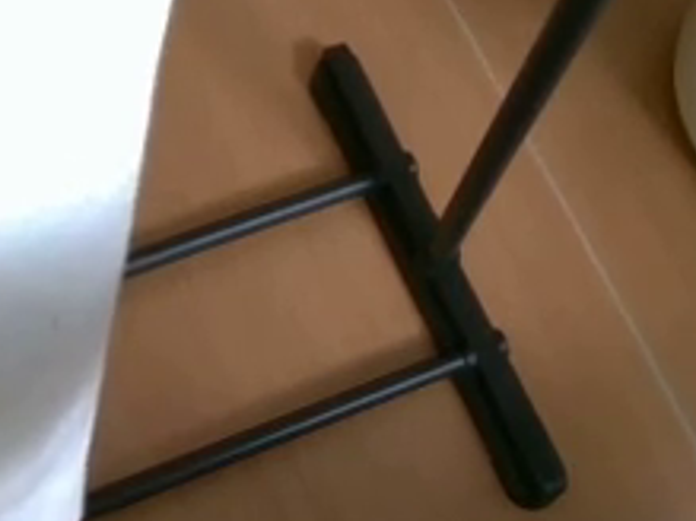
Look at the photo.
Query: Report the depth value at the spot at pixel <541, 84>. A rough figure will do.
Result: 0.59 metres
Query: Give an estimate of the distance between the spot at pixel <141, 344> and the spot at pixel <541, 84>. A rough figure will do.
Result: 0.36 metres
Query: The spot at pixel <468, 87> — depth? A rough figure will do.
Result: 0.92 metres
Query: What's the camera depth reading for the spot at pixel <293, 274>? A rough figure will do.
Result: 0.83 metres
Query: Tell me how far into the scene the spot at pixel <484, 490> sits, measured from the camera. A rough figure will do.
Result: 0.77 metres
